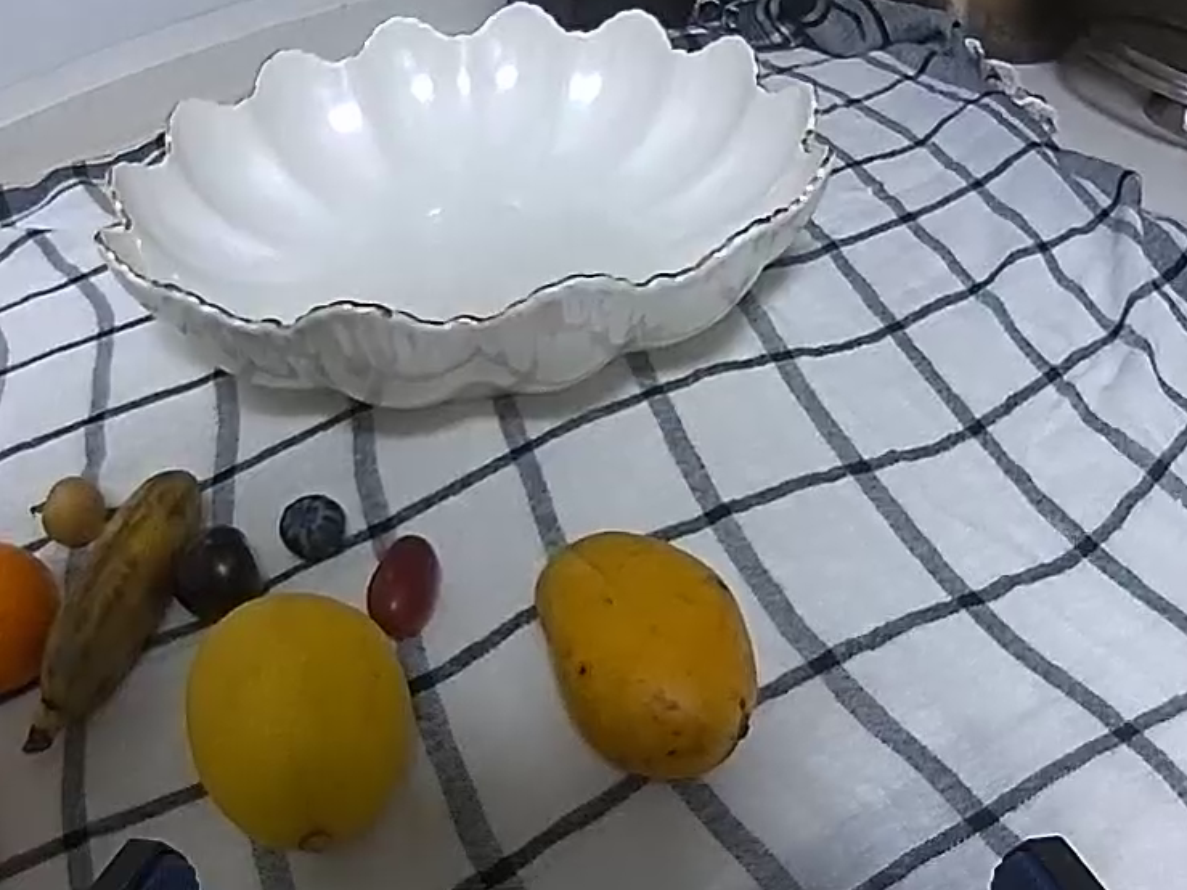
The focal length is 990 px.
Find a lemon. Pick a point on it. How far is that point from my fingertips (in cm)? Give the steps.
Where the fingertips would meet: pixel (601, 833), depth ~ 12.9 cm
Lemon: pixel (297, 717), depth ~ 20.6 cm
Ahead = object depth - fingertip depth = 20.6 - 12.9 = 7.7 cm
Right of the fingertips ~ -6.5 cm
Down from the fingertips ~ -0.3 cm
Distance = sqrt(ahead**2 + right**2 + down**2) = sqrt(7.7**2 + (-6.5)**2 + (-0.3)**2) = 10.1 cm
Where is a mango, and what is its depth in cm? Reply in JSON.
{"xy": [646, 653], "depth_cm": 23.0}
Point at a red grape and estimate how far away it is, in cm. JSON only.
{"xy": [402, 583], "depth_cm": 27.4}
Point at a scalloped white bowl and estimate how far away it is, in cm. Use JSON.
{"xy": [466, 179], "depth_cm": 44.5}
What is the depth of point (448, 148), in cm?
45.0
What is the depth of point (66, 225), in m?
0.459
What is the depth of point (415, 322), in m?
0.265
